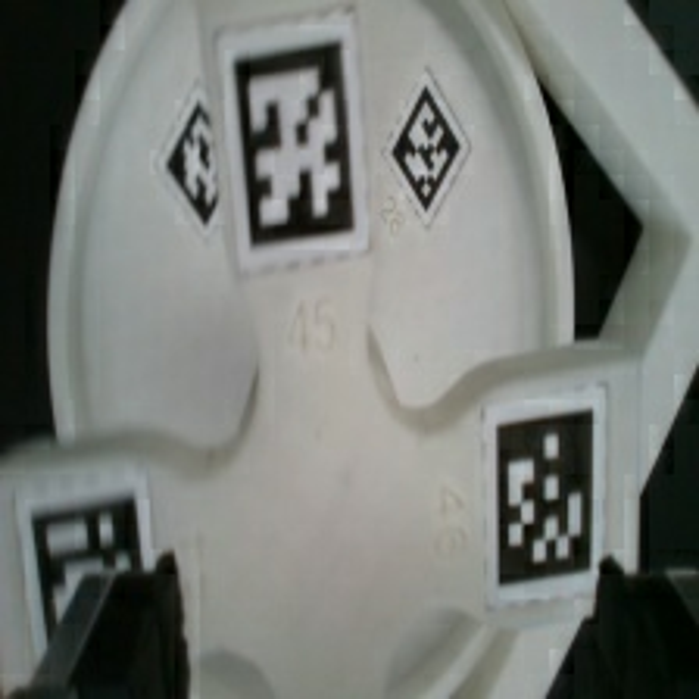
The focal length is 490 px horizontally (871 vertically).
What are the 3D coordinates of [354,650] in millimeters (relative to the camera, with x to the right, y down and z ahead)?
(0, 36, 102)

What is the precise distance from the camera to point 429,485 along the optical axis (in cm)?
9.9

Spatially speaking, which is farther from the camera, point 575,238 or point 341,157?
point 575,238

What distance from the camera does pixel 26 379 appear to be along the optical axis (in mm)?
200

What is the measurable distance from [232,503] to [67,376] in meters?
0.122

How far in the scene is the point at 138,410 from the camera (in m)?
0.201

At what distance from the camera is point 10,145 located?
19.0 centimetres

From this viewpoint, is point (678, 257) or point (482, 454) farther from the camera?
point (678, 257)

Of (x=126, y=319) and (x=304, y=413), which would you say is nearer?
(x=304, y=413)

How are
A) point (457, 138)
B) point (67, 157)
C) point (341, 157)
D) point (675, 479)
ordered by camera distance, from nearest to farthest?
point (341, 157)
point (67, 157)
point (457, 138)
point (675, 479)

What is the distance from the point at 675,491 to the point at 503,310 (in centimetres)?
9.7

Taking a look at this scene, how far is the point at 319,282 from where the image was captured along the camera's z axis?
0.094 m

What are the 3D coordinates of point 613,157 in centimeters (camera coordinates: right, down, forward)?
(10.3, -4.2, 19.8)

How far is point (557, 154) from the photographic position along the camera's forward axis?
206 mm

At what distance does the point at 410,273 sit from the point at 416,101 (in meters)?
0.039

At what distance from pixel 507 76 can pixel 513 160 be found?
0.020 meters

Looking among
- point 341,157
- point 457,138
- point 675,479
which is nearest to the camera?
point 341,157

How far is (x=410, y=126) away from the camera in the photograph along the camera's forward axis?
0.651ft

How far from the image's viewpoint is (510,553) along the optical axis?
102mm

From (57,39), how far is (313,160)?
0.150 m

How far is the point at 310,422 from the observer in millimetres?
97

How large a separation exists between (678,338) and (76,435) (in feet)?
0.770

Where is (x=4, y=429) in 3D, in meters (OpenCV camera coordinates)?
(-0.143, 0.020, 0.201)
